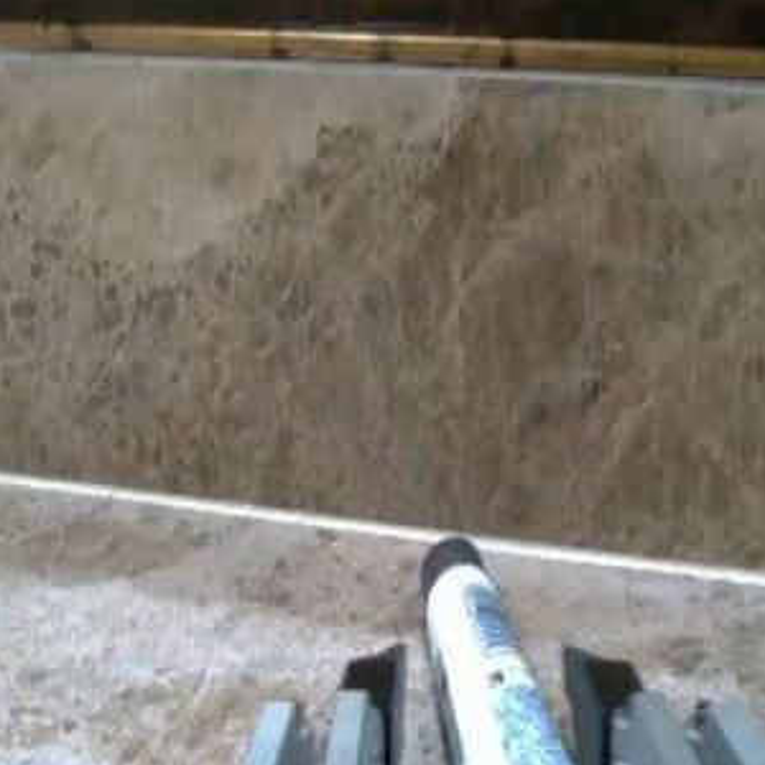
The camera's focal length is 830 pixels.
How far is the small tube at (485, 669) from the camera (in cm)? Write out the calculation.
Physical size ≈ 2.3 cm
Edge pixels: (437, 690), (524, 653)
Size in the image = √((524 − 437)² + (690 − 653)²) = 95 px
Depth = focal length × physical size / size in the image = 830 × 2.3 / 95 = 20.1 cm
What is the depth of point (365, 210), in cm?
27.5
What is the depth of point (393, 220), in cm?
27.4
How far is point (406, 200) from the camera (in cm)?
27.1
